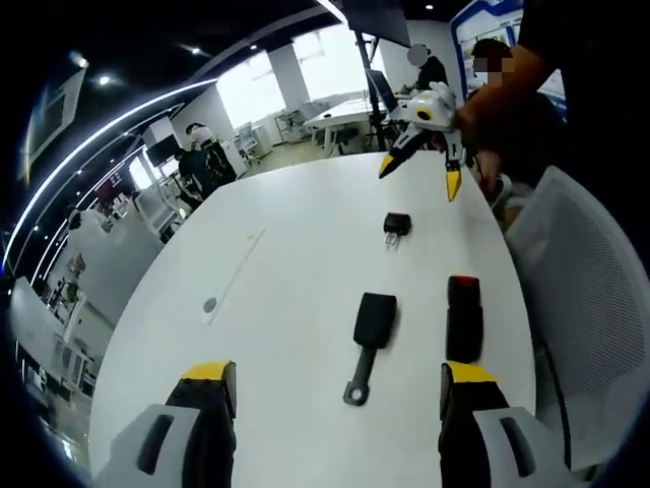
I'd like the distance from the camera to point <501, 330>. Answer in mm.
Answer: 229 mm
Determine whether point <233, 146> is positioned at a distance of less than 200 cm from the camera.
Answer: no
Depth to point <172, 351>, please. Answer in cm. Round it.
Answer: 35 cm
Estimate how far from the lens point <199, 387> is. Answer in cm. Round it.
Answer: 7 cm
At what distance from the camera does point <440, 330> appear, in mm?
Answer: 265 mm
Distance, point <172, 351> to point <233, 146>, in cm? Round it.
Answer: 420 cm
